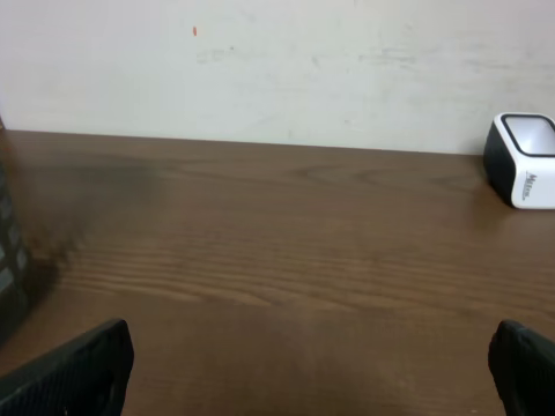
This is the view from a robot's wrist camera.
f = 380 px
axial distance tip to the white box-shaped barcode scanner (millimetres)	345
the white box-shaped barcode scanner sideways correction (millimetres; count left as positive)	-264
